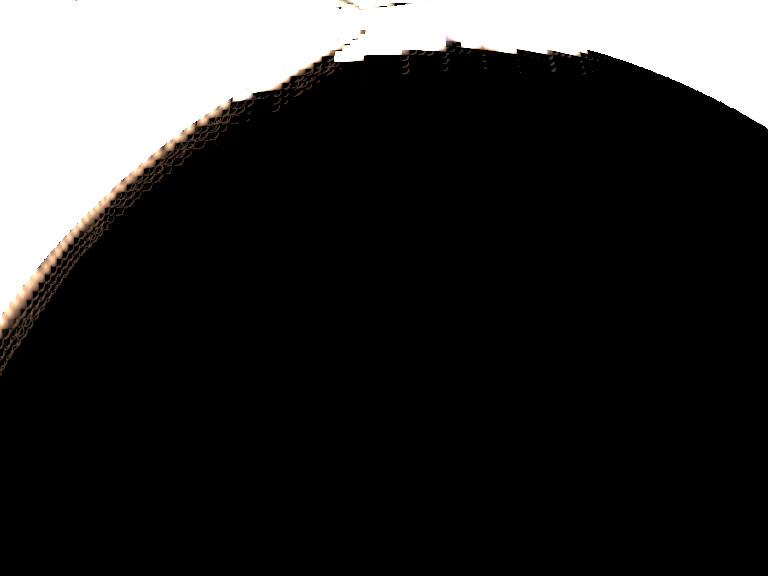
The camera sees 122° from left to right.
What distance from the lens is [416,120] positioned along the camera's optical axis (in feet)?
0.23

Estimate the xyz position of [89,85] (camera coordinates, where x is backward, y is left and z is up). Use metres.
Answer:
(-0.069, 0.087, 0.060)

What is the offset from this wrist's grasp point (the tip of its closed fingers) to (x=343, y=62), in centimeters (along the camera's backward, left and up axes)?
(-5.0, 2.1, 12.8)

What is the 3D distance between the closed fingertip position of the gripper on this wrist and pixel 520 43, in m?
0.19

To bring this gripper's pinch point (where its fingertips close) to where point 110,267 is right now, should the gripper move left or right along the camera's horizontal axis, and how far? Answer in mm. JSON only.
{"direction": "left", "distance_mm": 41}

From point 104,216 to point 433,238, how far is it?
0.08 meters

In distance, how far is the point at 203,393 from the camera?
0.03m

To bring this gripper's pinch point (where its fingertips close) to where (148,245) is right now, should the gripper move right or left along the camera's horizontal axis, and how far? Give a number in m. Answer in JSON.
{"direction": "left", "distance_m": 0.035}

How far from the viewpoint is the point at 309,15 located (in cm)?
33.5

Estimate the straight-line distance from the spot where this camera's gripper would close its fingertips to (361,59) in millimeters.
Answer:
138

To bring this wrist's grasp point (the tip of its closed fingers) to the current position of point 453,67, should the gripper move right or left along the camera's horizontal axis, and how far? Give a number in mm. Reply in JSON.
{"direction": "right", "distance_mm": 30}

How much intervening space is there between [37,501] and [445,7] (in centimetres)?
83.1

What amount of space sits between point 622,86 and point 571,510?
4.93 inches

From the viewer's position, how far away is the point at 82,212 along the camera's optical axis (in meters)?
0.07

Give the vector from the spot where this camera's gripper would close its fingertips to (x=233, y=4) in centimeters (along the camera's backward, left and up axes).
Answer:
(-2.4, 8.7, 16.7)

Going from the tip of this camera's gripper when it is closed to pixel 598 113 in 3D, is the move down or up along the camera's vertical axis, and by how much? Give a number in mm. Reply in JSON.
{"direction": "up", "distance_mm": 36}

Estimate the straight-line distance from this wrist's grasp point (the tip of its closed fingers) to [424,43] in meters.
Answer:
0.20

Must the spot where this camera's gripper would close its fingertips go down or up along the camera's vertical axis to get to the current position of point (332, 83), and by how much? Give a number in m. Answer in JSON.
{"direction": "up", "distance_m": 0.076}

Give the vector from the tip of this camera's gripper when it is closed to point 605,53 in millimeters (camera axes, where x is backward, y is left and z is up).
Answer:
(-20, -133, 134)

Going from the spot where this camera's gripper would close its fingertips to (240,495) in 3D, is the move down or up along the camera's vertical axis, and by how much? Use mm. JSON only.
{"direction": "down", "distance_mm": 18}
